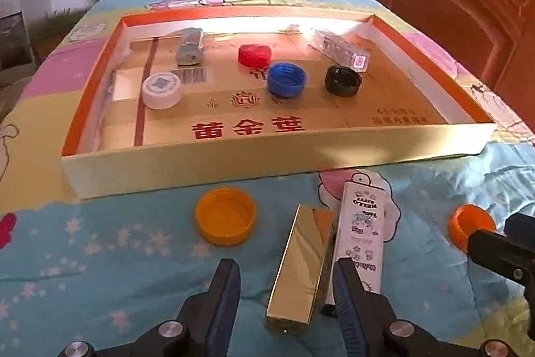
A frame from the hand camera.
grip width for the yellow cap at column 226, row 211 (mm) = 30
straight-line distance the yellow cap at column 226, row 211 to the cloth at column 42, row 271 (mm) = 105
